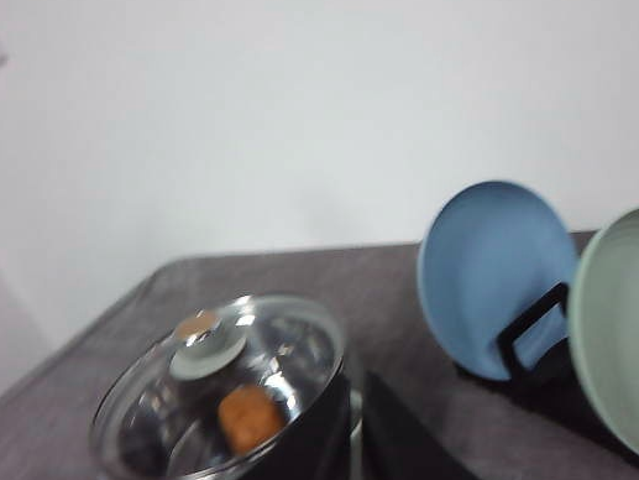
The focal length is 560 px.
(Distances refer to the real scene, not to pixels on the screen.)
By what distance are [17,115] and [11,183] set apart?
0.682 feet

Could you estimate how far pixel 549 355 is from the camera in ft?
1.78

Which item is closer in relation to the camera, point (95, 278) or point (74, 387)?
point (74, 387)

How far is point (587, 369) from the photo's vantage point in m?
0.38

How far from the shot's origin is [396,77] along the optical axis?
77.4 centimetres

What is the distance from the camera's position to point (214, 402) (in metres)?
0.58

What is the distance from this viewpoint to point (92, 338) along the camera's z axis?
0.99 metres

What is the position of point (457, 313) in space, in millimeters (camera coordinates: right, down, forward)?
(136, 72, 541)

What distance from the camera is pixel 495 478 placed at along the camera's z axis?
0.47 metres

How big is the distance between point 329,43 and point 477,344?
0.47m

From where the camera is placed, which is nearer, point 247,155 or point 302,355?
point 302,355

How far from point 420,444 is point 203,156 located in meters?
0.98

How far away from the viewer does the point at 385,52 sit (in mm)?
762

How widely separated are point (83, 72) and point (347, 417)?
1085 millimetres

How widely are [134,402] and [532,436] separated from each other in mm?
371

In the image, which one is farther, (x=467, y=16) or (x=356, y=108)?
(x=356, y=108)

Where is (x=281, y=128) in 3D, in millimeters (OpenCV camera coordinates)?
(-61, -179, 907)

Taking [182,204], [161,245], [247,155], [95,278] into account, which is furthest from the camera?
[95,278]

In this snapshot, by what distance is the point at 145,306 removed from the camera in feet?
3.40

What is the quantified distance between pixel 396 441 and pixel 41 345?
5.842ft

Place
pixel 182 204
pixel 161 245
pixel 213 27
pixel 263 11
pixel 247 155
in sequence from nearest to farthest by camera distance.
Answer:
1. pixel 263 11
2. pixel 213 27
3. pixel 247 155
4. pixel 182 204
5. pixel 161 245

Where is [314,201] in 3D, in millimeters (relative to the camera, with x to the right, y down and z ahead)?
(-8, -66, 958)

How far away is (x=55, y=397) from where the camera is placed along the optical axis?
85.7cm
